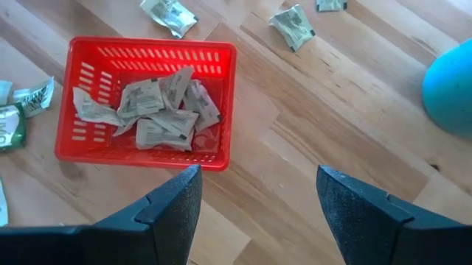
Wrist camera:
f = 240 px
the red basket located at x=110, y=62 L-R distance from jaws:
146 mm left
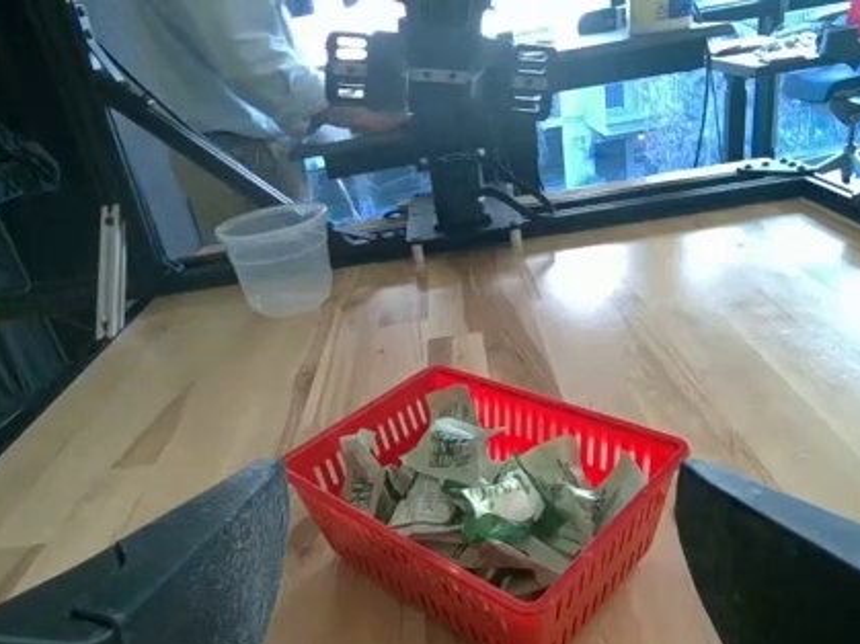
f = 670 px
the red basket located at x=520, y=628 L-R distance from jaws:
21 mm right
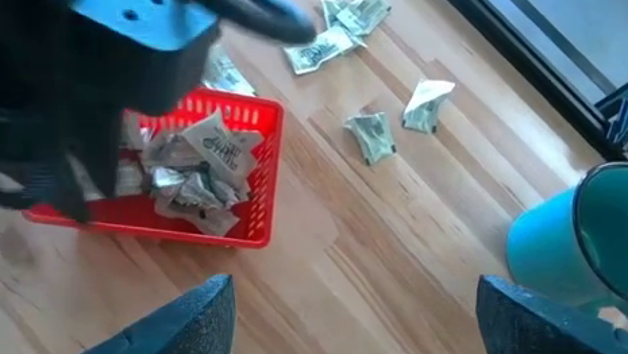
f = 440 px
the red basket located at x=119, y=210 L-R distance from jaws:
163 mm left
